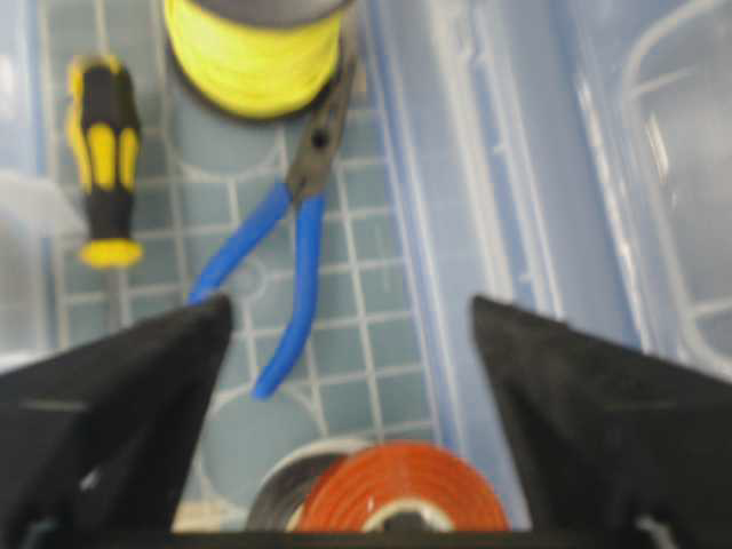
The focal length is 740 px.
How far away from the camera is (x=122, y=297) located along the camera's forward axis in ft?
1.14

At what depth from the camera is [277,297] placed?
0.36m

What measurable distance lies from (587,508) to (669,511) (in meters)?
0.04

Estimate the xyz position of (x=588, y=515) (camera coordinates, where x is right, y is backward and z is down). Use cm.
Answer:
(3.5, -11.6, 3.6)

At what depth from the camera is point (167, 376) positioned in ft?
0.39

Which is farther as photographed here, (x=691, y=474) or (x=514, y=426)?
(x=514, y=426)

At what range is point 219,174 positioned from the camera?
1.196 feet

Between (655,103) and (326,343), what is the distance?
19.9cm

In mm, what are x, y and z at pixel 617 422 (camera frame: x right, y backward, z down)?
(30, -87, 16)

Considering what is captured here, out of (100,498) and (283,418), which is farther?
(283,418)

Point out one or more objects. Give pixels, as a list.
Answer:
- red tape roll (400, 498)

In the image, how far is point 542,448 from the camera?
124 millimetres

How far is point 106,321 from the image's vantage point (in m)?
0.35

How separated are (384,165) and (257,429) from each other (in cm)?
14.7

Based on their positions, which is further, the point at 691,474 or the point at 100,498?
the point at 100,498

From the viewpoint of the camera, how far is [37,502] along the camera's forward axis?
0.08m

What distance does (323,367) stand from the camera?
0.36 metres

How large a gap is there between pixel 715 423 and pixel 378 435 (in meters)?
0.28
